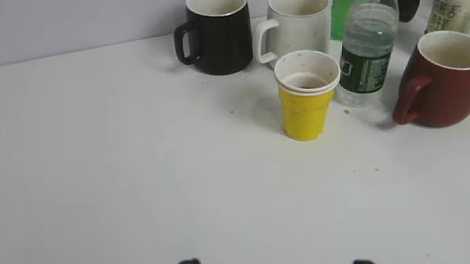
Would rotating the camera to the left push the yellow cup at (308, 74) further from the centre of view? Yes
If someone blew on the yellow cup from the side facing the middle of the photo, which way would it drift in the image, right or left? Right
